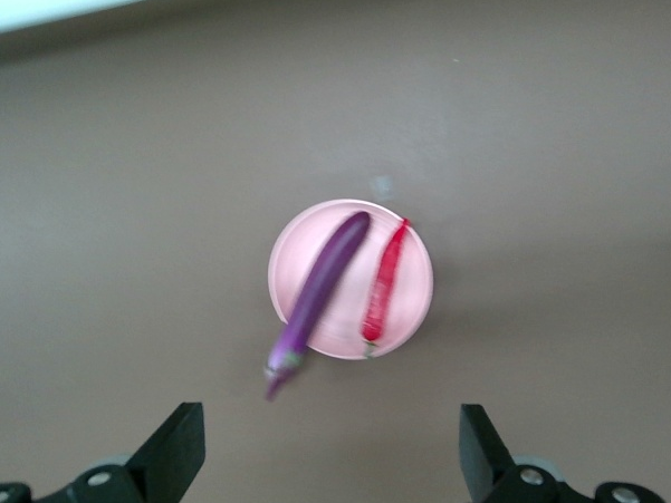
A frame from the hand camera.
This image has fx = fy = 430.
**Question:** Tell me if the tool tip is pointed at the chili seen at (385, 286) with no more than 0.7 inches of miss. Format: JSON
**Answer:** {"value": false}

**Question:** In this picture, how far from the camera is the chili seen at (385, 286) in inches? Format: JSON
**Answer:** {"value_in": 20.5}

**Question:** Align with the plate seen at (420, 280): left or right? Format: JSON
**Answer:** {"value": "right"}

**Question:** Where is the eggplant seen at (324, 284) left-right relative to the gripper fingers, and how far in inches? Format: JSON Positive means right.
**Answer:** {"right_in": -1.3}

